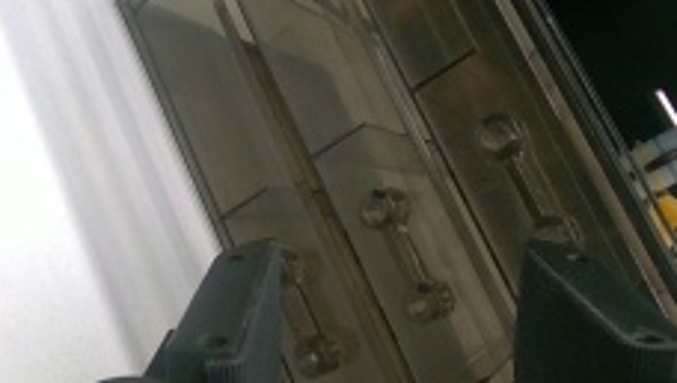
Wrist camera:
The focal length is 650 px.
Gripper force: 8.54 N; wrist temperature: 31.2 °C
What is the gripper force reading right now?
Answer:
8.54 N
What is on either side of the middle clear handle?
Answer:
There is another clear handle on a neighbouring panel to its left and one to its right.
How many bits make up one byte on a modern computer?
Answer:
Eight bits
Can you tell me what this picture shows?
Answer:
A tilted close-up shows a row of see-through compartments or drawers with clear handles, with two dark gripper fingers at the bottom and a bright white area on the left.
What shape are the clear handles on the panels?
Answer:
They are shaped like dumbbells, with a round knob at each end of a straight bar.
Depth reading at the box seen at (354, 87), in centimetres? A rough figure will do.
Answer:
17
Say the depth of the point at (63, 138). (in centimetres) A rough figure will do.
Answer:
16
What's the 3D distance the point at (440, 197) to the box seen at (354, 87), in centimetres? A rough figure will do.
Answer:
4
